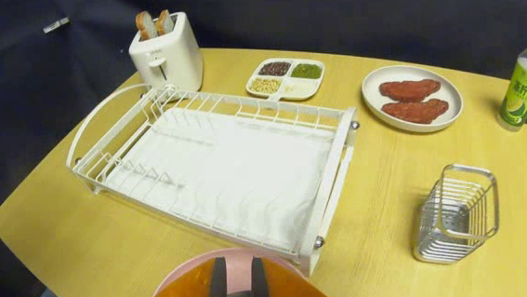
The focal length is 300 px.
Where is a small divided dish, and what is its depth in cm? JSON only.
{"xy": [286, 78], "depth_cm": 64.6}
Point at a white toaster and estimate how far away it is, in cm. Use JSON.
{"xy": [166, 53], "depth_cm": 57.4}
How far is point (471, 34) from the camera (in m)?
0.568
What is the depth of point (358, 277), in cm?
31.3
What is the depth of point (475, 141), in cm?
42.4
